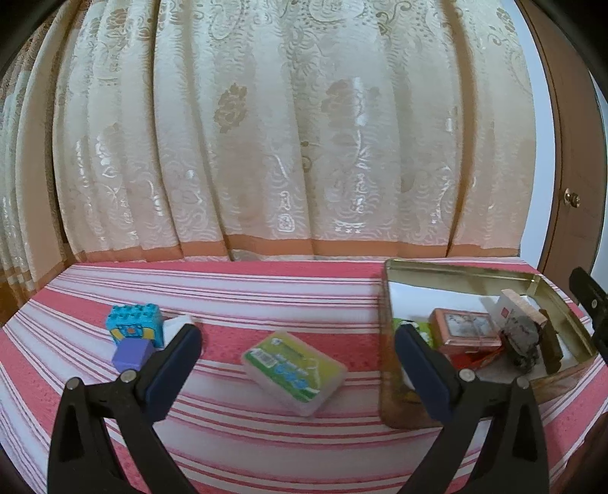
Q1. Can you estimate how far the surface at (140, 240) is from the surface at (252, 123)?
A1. Around 31.2cm, point to point.

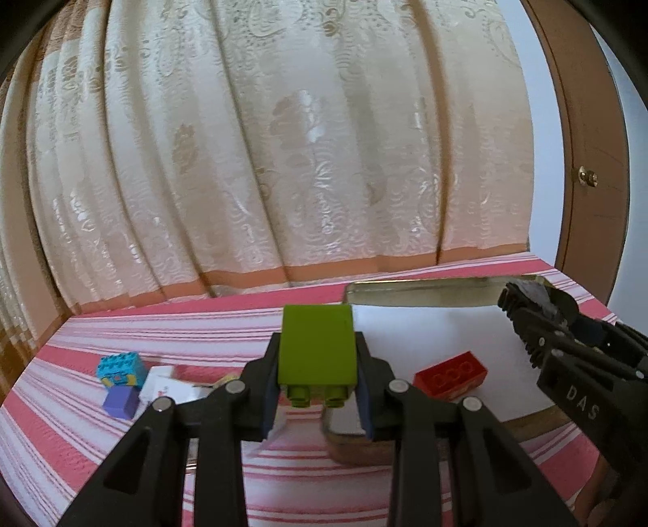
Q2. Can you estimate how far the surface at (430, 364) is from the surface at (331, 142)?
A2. Around 30.6cm, point to point.

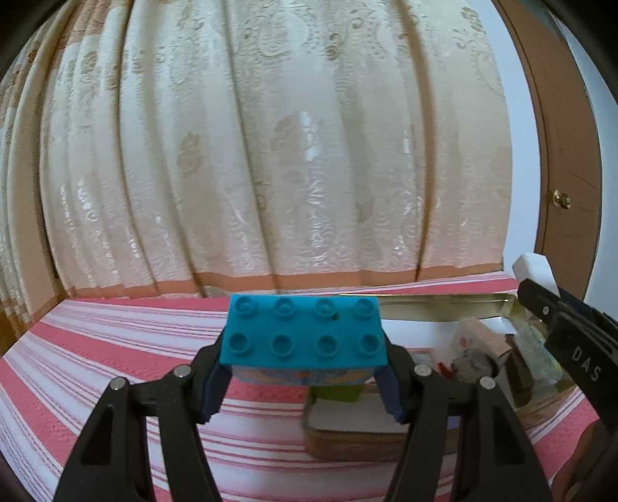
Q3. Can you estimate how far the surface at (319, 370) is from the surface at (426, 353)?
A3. Around 16.2cm, point to point.

